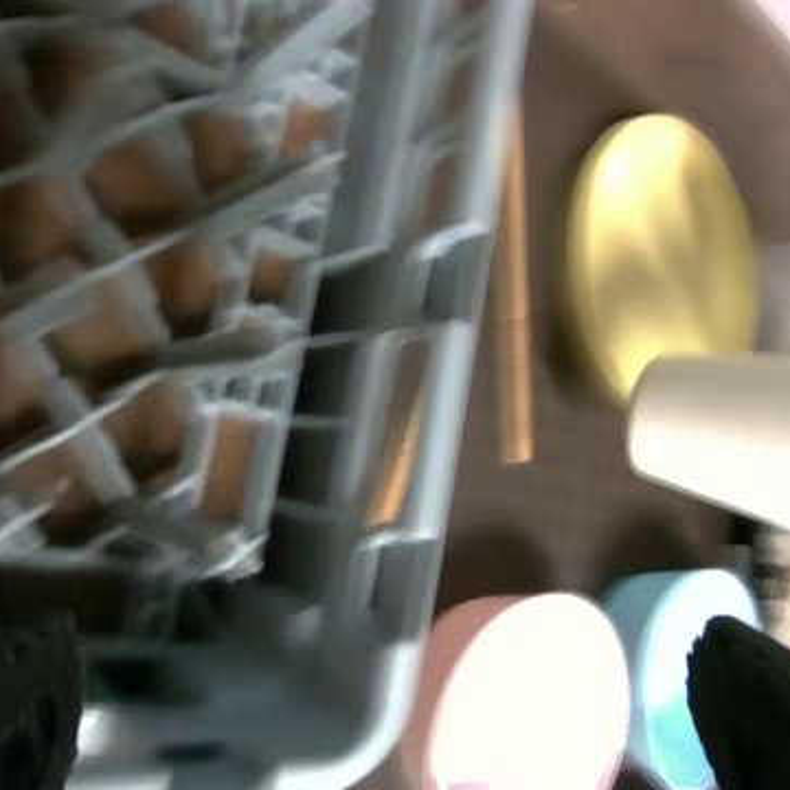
hey, in this photo is the small white cup seen at (740, 435) on the left or right side of the grey dish rack seen at (119, 330)?
a) left
b) right

b)

Does the gripper lie to the right of the white bowl seen at (525, 692) in the frame?
a) Yes
b) No

b)

Which way across the photo must the grey dish rack seen at (119, 330) be dragged so that it reaches the yellow plate seen at (663, 251)? Select right or left.
a) right
b) left

a)

